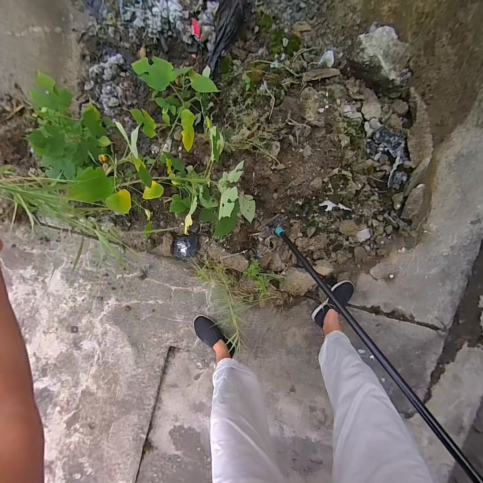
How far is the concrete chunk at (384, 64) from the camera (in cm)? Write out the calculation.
Edges: (383, 25), (384, 94)
Actual span ≈ 26.1 cm
Span in the image = √((384 − 383)² + (94 − 25)²) = 69 px
Focal length ≈ 240 px
Distance from the camera = focal length × actual span ÷ span in the image = 240 × 26.1 ÷ 69 = 90.8 cm
